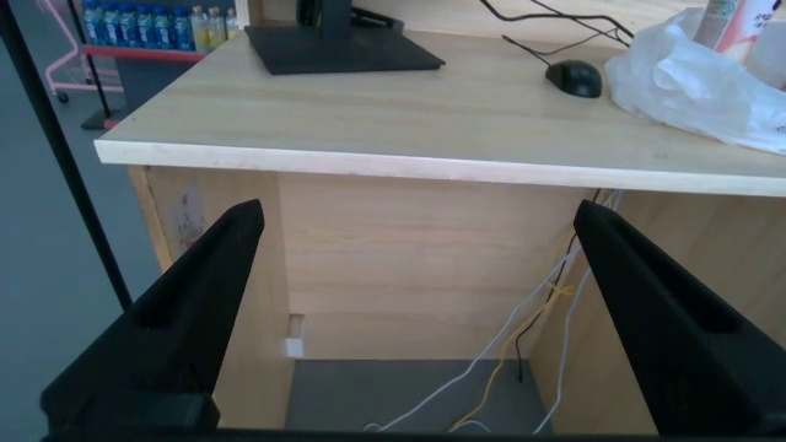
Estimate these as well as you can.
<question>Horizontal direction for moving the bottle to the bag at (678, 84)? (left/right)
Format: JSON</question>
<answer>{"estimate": "right"}</answer>
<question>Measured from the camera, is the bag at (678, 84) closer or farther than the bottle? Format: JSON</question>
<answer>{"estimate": "closer"}</answer>
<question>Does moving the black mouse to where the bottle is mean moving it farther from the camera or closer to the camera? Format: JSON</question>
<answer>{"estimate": "farther"}</answer>
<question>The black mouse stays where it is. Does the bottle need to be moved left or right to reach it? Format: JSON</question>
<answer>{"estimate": "right"}</answer>
